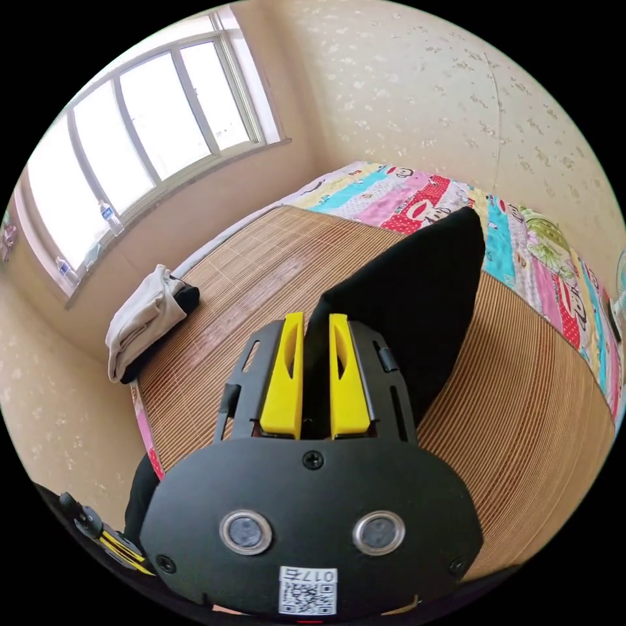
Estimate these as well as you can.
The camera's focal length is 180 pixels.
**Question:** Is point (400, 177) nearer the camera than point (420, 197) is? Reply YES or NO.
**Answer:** NO.

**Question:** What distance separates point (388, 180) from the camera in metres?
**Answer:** 0.803

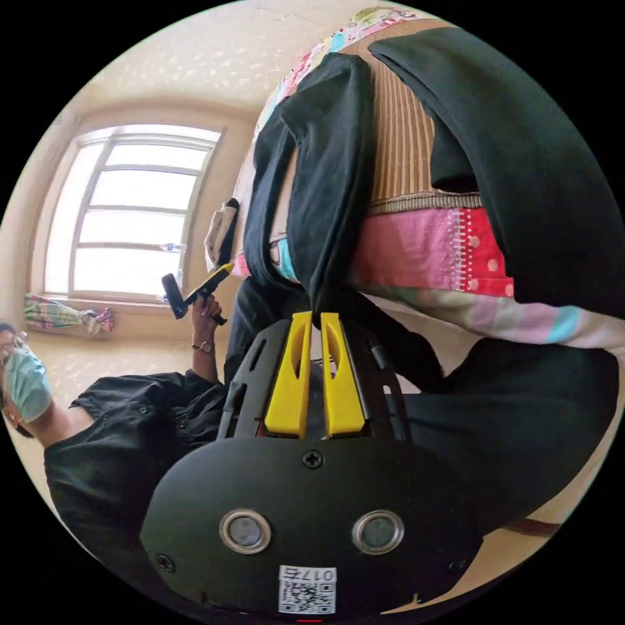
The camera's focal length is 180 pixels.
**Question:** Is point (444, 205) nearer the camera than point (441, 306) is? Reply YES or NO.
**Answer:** YES.

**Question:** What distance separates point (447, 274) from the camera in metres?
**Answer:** 0.141

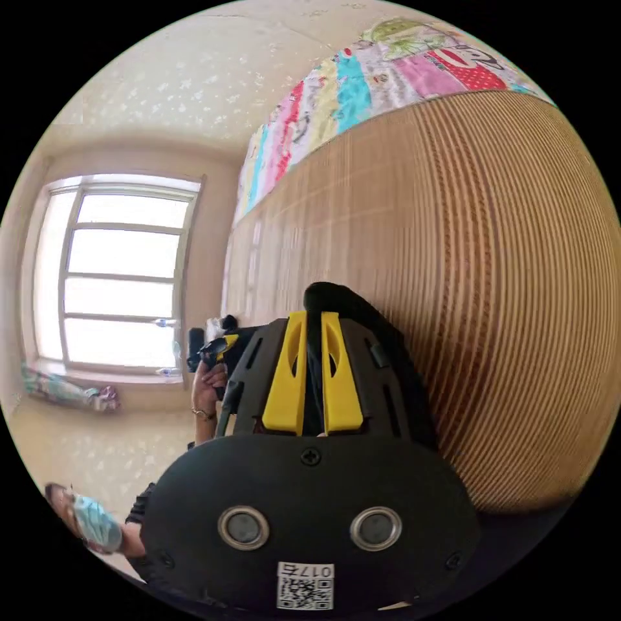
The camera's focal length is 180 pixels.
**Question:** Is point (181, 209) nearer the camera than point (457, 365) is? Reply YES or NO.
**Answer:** NO.

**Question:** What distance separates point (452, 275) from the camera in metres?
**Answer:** 0.194

